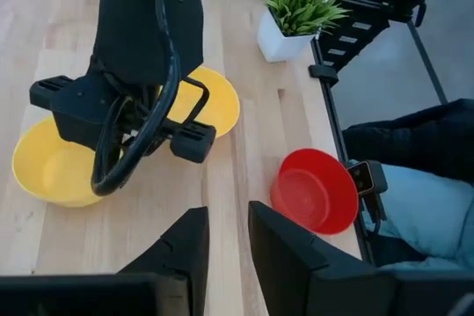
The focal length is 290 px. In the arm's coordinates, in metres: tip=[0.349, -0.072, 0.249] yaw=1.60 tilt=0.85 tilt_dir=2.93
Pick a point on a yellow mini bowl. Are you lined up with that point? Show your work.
Yellow mini bowl: pixel (61, 167)
Where the gripper would land if it went straight down: (152, 273)
Gap right in the picture ≈ -0.121 m
Gap up in the picture ≈ 0.117 m
Picture right, in the arm's axes = (cos(yaw), sin(yaw)) = (cos(1.60), sin(1.60)) = (-0.029, 1.000)
Picture up, in the arm's axes = (-sin(yaw), cos(yaw)) = (-1.000, -0.029)
Move = gap right × picture right + gap up × picture up = -0.121 × (-0.029, 1.000) + 0.117 × (-1.000, -0.029) = (-0.113, -0.124) m
Target = tip + move = (0.349, -0.072) + (-0.113, -0.124) = (0.236, -0.196) m
Distance to move = √((-0.113)² + (-0.124)²) = 0.168 m
Lined up (within 0.02 m)? 0.168 ≥ 0.02, so no
